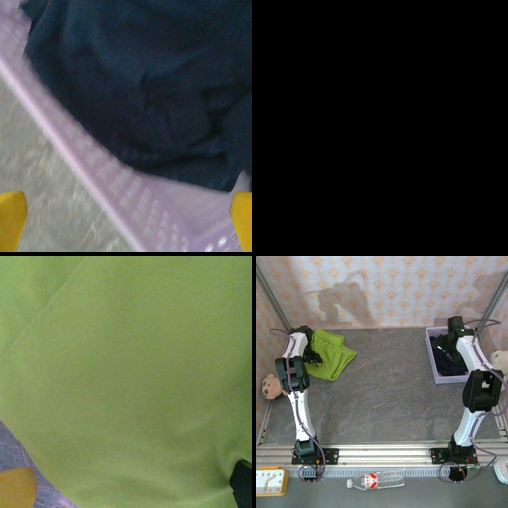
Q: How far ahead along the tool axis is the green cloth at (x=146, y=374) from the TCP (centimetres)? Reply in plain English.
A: Estimated 0.9cm.
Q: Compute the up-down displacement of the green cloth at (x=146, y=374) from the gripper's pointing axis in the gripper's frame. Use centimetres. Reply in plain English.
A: Should be 3.9cm up.
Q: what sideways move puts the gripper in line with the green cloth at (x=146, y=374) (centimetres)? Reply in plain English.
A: 0.4cm right to line up with the green cloth at (x=146, y=374).
